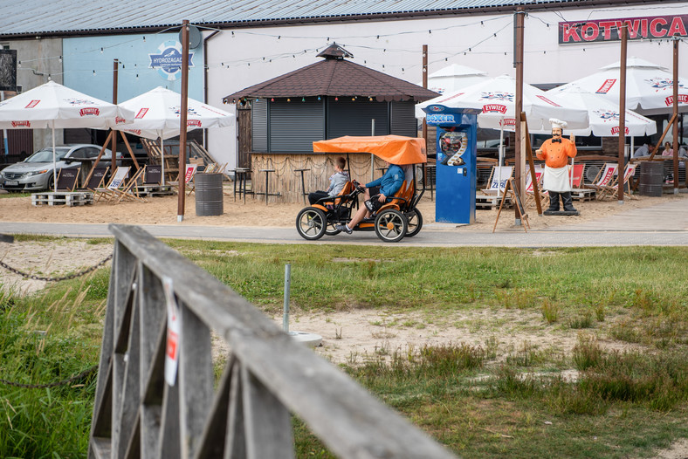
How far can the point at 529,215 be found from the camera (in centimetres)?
1808

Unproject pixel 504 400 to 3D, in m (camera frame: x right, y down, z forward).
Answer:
(1.04, 1.12, 5.81)

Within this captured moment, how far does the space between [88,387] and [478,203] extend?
49.6ft

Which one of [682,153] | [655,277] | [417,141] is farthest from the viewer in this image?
[682,153]

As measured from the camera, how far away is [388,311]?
893 centimetres

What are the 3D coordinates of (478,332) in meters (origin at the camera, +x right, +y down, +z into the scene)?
(1.19, 0.91, 7.91)

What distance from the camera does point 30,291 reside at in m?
9.34

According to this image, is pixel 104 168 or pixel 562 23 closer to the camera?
pixel 104 168

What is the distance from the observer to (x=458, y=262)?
37.4 ft

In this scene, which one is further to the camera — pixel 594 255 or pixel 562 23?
pixel 562 23

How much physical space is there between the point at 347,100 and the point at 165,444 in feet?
64.7

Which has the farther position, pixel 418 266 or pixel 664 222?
pixel 664 222

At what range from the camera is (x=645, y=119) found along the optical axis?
2309 centimetres

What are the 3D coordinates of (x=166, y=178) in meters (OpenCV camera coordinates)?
(-5.00, -1.44, 25.14)

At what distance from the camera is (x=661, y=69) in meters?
25.5

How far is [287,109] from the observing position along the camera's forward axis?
71.7 feet

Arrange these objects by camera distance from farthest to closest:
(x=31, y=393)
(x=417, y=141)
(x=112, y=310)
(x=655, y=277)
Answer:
(x=417, y=141) > (x=655, y=277) > (x=31, y=393) > (x=112, y=310)

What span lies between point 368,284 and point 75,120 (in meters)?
14.1

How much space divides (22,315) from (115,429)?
136 inches

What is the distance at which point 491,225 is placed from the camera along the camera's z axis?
53.4 ft

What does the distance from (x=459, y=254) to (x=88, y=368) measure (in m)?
7.15

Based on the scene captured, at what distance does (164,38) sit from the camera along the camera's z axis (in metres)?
33.1

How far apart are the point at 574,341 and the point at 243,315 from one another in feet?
20.1
